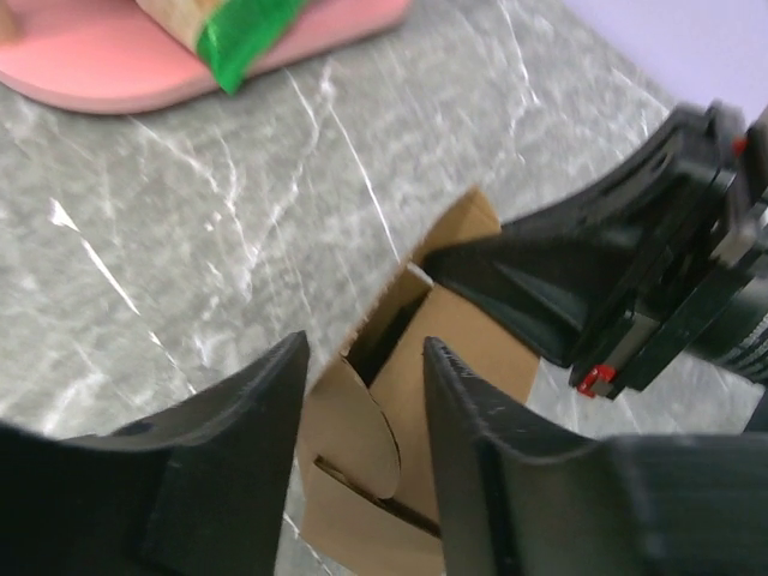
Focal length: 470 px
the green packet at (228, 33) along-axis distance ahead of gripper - 10.4 inches
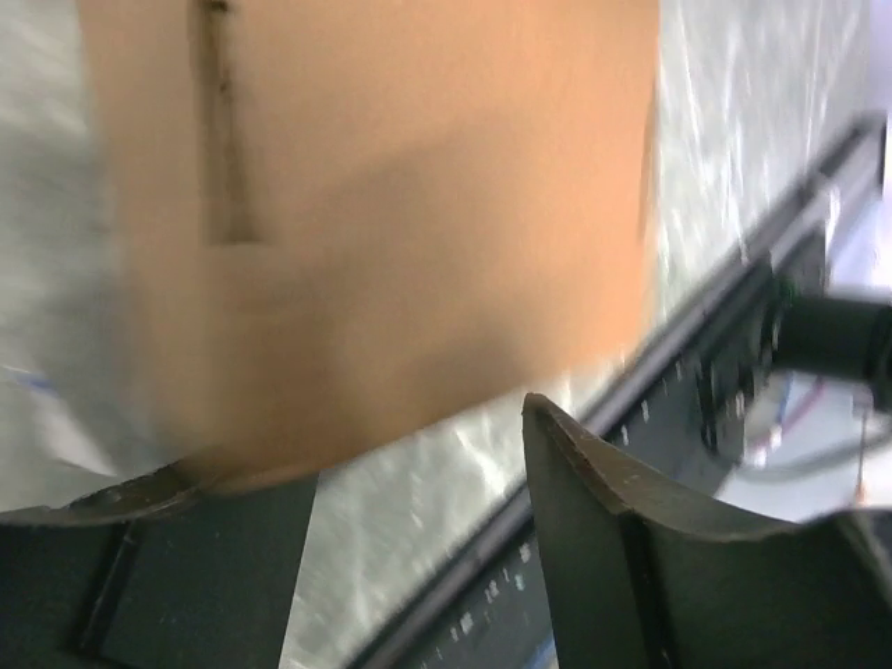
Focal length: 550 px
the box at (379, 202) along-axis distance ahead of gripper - 1.7 inches
